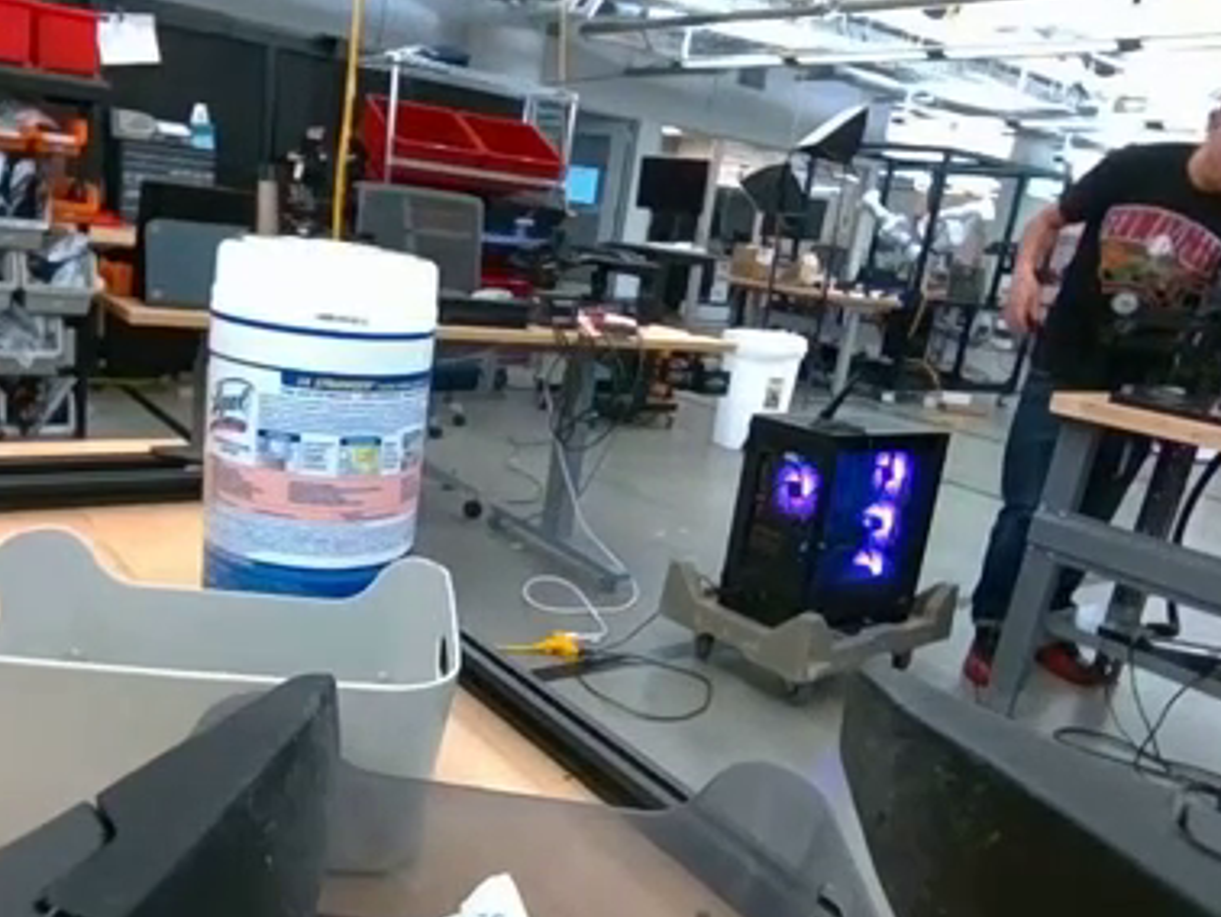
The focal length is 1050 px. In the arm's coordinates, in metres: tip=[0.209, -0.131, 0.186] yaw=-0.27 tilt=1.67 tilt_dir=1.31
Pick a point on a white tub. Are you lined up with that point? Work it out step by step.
White tub: pixel (318, 421)
Spot straight below the gripper: below the image
Offset right in the image: about -0.086 m
Offset up in the image: about 0.387 m
Image right, in the arm's axes = (cos(yaw), sin(yaw)) = (cos(-0.27), sin(-0.27)) = (0.964, -0.267)
Image up, in the arm's axes = (-sin(yaw), cos(yaw)) = (0.267, 0.964)
Move = offset right * image right + offset up * image up = -0.086 * (0.964, -0.267) + 0.387 * (0.267, 0.964) = (0.020, 0.396) m
New position = tip + move = (0.209, -0.131) + (0.020, 0.396) = (0.229, 0.265) m
Distance to move = sqrt(0.020^2 + 0.396^2) = 0.397 m
Lined up (within 0.02 m)? 0.397 >= 0.02, so no
